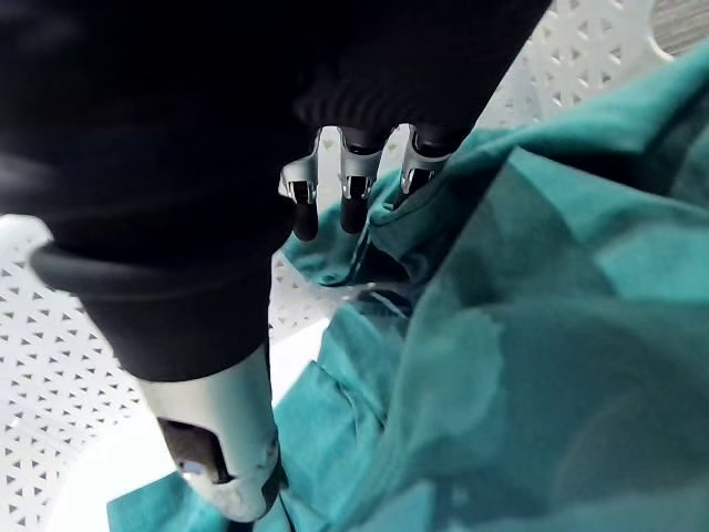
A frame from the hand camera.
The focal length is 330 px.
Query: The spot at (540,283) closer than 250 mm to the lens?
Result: Yes.
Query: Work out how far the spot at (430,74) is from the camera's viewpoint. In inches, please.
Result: 2.5
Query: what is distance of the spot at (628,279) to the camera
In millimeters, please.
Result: 105
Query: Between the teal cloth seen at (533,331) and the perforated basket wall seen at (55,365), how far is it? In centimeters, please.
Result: 27.2
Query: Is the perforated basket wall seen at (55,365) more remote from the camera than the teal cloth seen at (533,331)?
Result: Yes.
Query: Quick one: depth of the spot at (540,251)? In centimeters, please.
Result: 11.9
